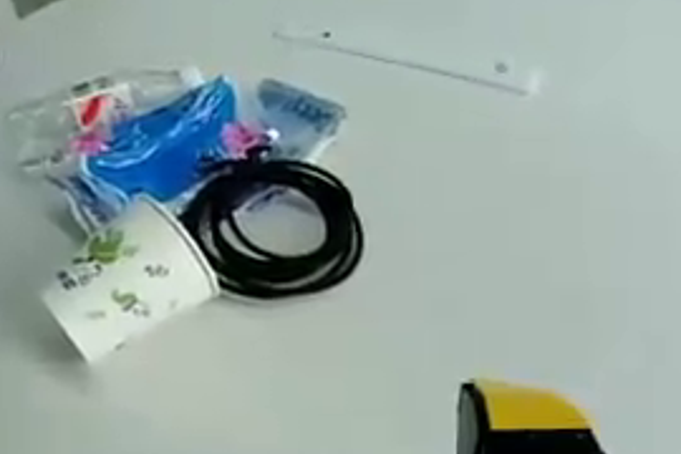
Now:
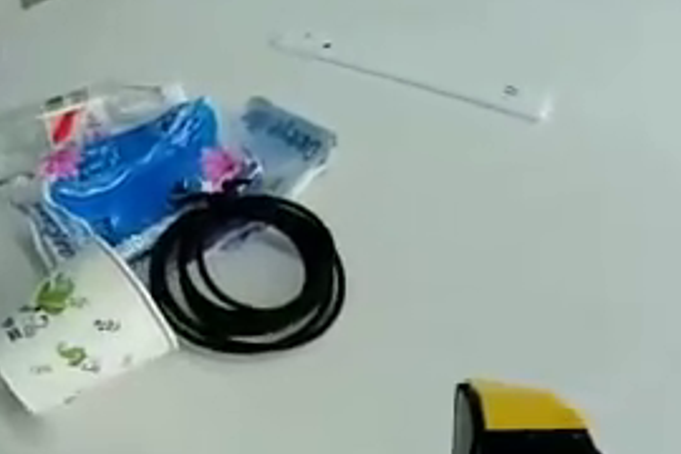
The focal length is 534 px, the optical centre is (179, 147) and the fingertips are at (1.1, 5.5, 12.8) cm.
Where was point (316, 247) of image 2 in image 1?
[335, 205]
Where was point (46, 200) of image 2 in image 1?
[84, 172]
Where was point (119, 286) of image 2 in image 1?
[166, 234]
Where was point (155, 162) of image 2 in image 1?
[181, 136]
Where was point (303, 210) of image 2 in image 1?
[322, 172]
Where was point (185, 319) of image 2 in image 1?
[222, 268]
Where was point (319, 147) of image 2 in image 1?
[329, 119]
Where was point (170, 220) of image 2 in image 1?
[198, 187]
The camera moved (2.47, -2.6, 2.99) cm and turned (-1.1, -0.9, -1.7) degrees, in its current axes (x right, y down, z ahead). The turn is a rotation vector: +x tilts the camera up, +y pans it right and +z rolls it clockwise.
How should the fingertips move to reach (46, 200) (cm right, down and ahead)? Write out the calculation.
Same point in image 1: (84, 172)
Lens distortion: small
With the camera's turn undone = (84, 172) rotated by (1.1, 0.9, 1.7) degrees = (92, 159)
Parallax in x = 92 - 46 = 46 px
Pixels from centre = 92 - 179 = -87 px
Depth = (focal length × move right - pixels from centre × move ahead) / parallax = (534 × 2.47 - (-87) × 2.99) / 46 = (1318.98 - (-260.13)) / 46 = 1579.11 / 46 = 34.3 cm
Right of the camera ≈ -8.7 cm
Down from the camera ≈ 3.5 cm
Offset = (right, down, depth) - fingertips = (-8.7, 3.5, 34.3) - (1.1, 5.5, 12.8) = (-9.8, -2.0, 21.5) cm
Between the fingers? no
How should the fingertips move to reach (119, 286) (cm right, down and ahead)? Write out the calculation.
Same point in image 1: (166, 234)
Lens distortion: small
With the camera's turn undone = (166, 234) rotated by (1.1, 0.9, 1.7) degrees = (172, 223)
Parallax in y = 223 - 286 = -63 px
Pixels from centre = 223 - 147 = 76 px
Depth = (focal length × move down - pixels from centre × move ahead) / parallax = (534 × (-2.6) - 76 × 2.99) / (-63) = (-1388.4 - 227.24) / (-63) = -1615.64 / (-63) = 25.6 cm
Right of the camera ≈ -2.9 cm
Down from the camera ≈ 6.9 cm
Offset = (right, down, depth) - fingertips = (-2.9, 6.9, 25.6) - (1.1, 5.5, 12.8) = (-4.0, 1.4, 12.8) cm
Between the fingers? no
